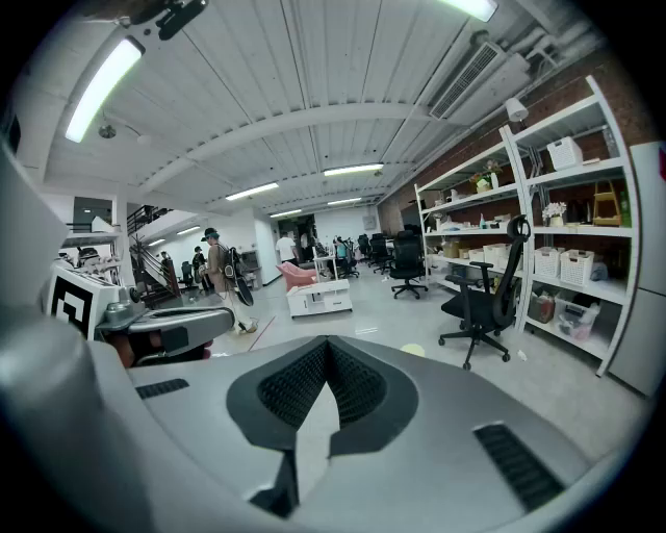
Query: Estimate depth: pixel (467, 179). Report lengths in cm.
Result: 193.3cm
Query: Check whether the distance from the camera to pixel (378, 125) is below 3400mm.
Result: yes
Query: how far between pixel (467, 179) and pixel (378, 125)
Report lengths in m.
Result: 1.727m
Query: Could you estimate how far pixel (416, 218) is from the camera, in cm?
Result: 333.6cm
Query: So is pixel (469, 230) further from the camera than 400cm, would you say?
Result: no
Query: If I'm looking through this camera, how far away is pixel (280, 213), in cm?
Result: 540.3cm
